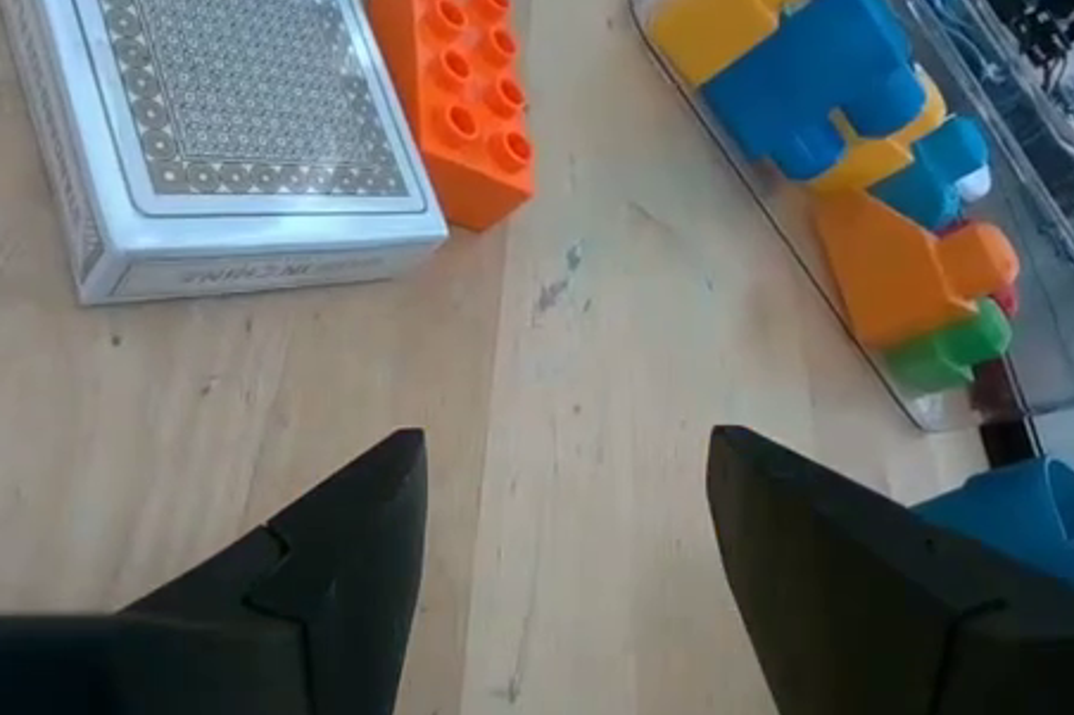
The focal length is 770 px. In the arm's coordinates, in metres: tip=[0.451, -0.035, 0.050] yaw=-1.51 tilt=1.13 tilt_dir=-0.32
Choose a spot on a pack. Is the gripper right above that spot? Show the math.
Pack: at (215, 96)
Going straight down, the gripper lands at: (386, 545)
Error right in the image ≈ -0.056 m
Error up in the image ≈ 0.060 m
Image right, in the arm's axes = (cos(yaw), sin(yaw)) = (cos(-1.51), sin(-1.51)) = (0.061, -0.998)
Image up, in the arm's axes = (-sin(yaw), cos(yaw)) = (0.998, 0.061)
Move = error right × image right + error up × image up = -0.056 × (0.061, -0.998) + 0.060 × (0.998, 0.061) = (0.056, 0.060) m
New position = tip + move = (0.451, -0.035) + (0.056, 0.060) = (0.507, 0.025) m
Distance to move = √(0.056² + 0.060²) = 0.082 m
Lined up (within 0.02 m)? 0.082 ≥ 0.02, so no
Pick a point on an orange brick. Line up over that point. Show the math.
Orange brick: at (466, 70)
Going straight down, the gripper lands at: (386, 545)
Error right in the image ≈ -0.009 m (measured in the arm's xy plane; from this camera angle, the point appears right of the landing spot)
Error up in the image ≈ 0.101 m
Image right, in the arm's axes = (cos(yaw), sin(yaw)) = (cos(-1.51), sin(-1.51)) = (0.061, -0.998)
Image up, in the arm's axes = (-sin(yaw), cos(yaw)) = (0.998, 0.061)
Move = error right × image right + error up × image up = -0.009 × (0.061, -0.998) + 0.101 × (0.998, 0.061) = (0.100, 0.015) m
New position = tip + move = (0.451, -0.035) + (0.100, 0.015) = (0.551, -0.020) m
Distance to move = √(0.100² + 0.015²) = 0.101 m
Lined up before moving (within 0.02 m)? 0.101 ≥ 0.02, so no
